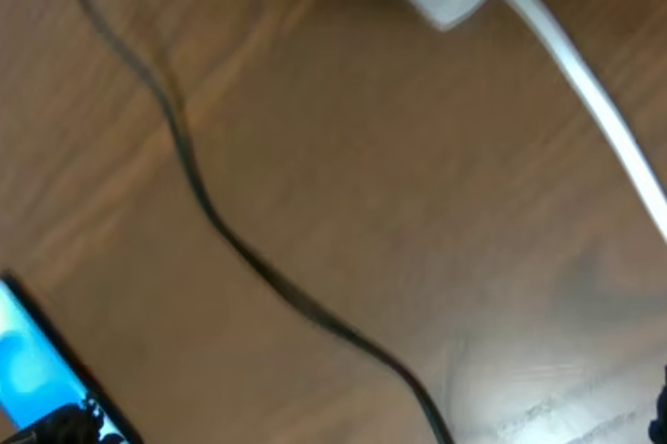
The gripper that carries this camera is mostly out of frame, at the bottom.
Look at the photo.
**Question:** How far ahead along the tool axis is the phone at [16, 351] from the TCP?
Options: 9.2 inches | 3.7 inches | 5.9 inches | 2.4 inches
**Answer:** 9.2 inches

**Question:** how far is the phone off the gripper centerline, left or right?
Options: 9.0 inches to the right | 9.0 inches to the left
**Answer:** 9.0 inches to the left

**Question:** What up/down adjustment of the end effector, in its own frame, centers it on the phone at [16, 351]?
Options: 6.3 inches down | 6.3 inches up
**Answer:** 6.3 inches down

